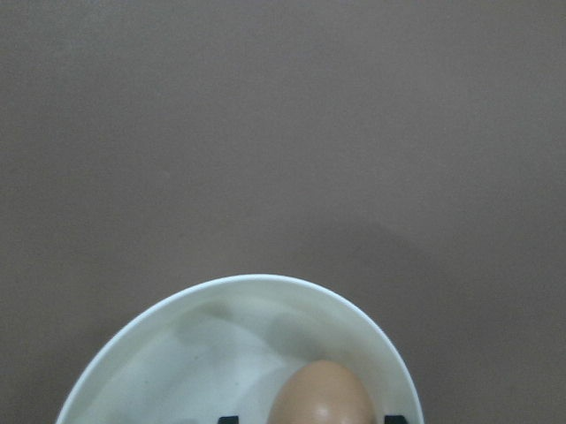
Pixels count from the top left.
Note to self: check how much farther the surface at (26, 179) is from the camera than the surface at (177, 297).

3.4 centimetres

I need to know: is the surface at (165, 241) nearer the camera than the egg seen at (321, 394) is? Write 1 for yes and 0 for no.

0

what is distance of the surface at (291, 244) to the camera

18.6 centimetres

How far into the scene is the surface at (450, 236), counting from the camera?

20.7 centimetres

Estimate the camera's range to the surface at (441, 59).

21.8 centimetres

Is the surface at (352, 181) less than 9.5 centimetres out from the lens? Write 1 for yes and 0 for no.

0

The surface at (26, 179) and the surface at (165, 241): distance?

5.9 centimetres

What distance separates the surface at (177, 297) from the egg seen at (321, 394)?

6.2 centimetres

